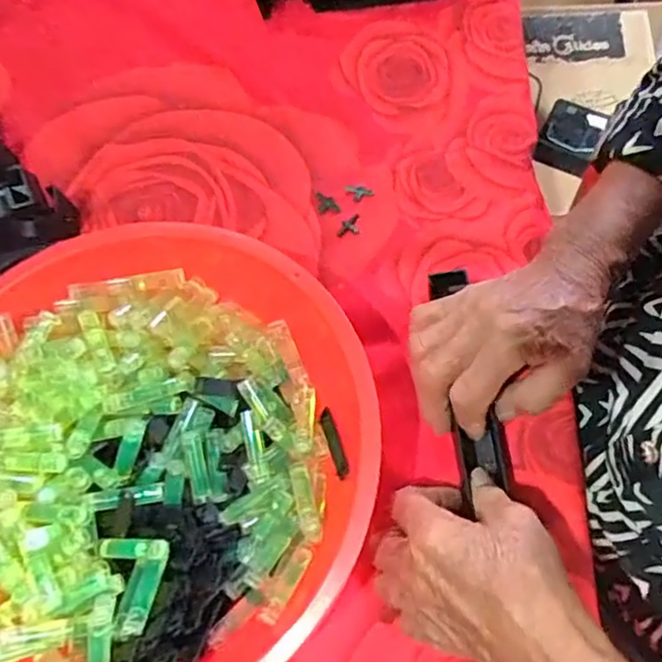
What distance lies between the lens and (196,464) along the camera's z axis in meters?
0.390

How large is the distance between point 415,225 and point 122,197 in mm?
213

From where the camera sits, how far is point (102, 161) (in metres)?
0.512

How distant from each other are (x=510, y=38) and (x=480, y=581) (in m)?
0.406

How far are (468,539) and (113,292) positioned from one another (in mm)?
243

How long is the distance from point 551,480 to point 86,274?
0.296 metres

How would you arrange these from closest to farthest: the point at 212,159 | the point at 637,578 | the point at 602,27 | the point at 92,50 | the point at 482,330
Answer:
the point at 482,330 < the point at 637,578 < the point at 212,159 < the point at 92,50 < the point at 602,27

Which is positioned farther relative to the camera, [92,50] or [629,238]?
[92,50]

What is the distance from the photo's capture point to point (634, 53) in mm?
812

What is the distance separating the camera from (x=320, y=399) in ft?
1.287

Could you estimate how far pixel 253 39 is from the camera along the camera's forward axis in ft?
1.760

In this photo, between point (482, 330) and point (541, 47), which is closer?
point (482, 330)

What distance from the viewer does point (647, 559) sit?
0.368 metres

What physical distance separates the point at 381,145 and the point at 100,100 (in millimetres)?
224

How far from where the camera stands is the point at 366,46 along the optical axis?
1.666 feet

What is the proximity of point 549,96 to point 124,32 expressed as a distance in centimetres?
53.5

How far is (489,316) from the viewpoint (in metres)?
0.337

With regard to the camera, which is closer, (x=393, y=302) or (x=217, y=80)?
(x=393, y=302)

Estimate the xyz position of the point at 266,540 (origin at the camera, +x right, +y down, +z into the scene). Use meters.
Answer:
(-0.030, 0.110, 0.364)

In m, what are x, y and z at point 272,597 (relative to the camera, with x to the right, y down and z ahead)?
(-0.025, 0.132, 0.344)

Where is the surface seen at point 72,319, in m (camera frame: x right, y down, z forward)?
(-0.139, -0.008, 0.403)

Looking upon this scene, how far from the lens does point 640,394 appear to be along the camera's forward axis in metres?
0.330

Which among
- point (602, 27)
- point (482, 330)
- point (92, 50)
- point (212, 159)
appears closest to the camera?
point (482, 330)
